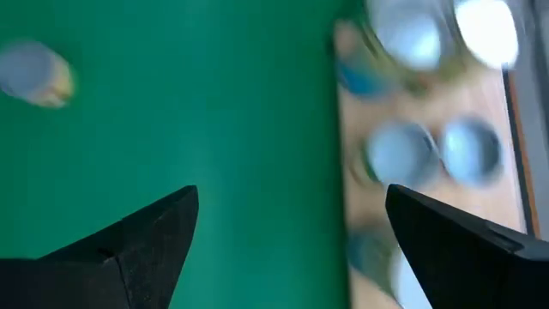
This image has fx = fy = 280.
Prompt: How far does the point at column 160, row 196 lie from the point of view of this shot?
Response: Around 327mm.

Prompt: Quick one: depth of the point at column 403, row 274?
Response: It's roughly 198mm from the lens.

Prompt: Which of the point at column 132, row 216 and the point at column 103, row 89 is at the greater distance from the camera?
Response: The farther one is the point at column 103, row 89.

